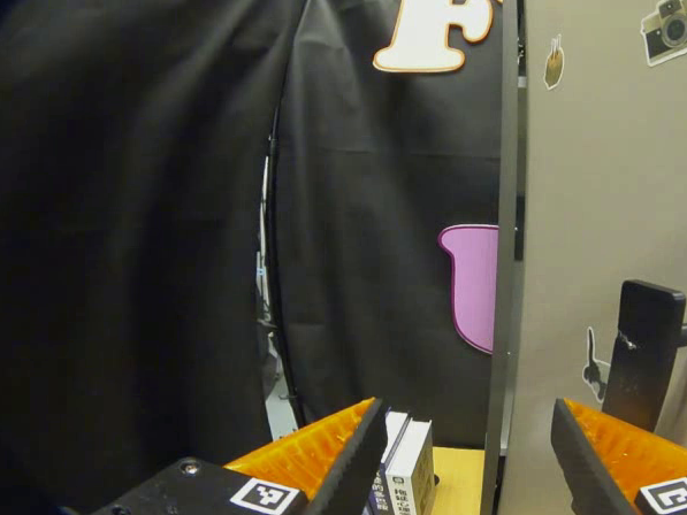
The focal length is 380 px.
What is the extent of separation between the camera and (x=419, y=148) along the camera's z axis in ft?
2.050

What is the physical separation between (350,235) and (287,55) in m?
0.436

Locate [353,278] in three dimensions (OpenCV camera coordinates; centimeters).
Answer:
(1.9, 4.6, 70.6)

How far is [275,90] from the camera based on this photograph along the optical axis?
646 mm

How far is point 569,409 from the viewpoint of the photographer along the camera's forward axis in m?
0.113

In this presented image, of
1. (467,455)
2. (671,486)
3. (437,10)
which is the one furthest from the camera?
(467,455)

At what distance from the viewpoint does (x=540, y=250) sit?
0.245 m

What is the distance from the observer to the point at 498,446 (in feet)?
1.011

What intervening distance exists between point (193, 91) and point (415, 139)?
0.405 metres

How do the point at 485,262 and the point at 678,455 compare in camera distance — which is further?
the point at 485,262

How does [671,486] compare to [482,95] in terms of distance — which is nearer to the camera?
[671,486]

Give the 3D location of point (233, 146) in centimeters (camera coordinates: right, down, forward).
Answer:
(-20.9, -21.3, 61.2)

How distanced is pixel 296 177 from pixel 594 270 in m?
0.588

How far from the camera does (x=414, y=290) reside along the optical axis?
675mm

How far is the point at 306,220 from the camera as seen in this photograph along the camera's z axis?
0.689m

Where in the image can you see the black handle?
(644, 354)

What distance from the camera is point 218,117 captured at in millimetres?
566

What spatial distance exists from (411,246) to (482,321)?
20.6 centimetres
